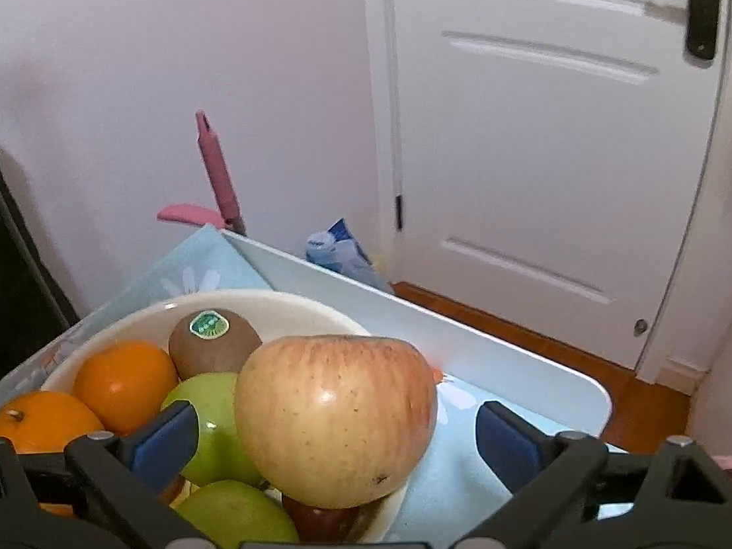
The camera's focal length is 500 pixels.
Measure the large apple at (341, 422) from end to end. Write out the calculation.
Actual size: about 6.8 cm
Opposite edges: (235, 422), (434, 422)
Apparent size = 434 - 235 = 199 px
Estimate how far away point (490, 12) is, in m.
0.906
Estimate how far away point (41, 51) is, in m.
0.553
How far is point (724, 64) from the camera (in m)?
0.634
